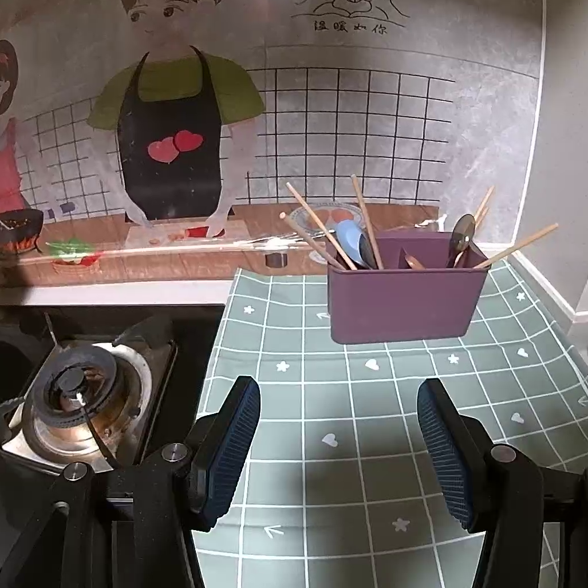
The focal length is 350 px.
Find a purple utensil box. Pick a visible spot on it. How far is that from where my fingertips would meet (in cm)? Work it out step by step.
Where the fingertips would meet: pixel (336, 383), depth: about 13.1 cm
Purple utensil box: pixel (391, 303), depth: about 39.4 cm
Forward = object depth - fingertip depth = 39.4 - 13.1 = 26.3 cm
Right of the fingertips: about 6.1 cm
Down from the fingertips: about -2.1 cm
Total distance = sqrt(forward^2 + right^2 + down^2) = sqrt(26.3^2 + 6.1^2 + (-2.1)^2) = 27.1 cm
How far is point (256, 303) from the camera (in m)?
0.472
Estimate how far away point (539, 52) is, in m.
0.373
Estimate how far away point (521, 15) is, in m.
0.341
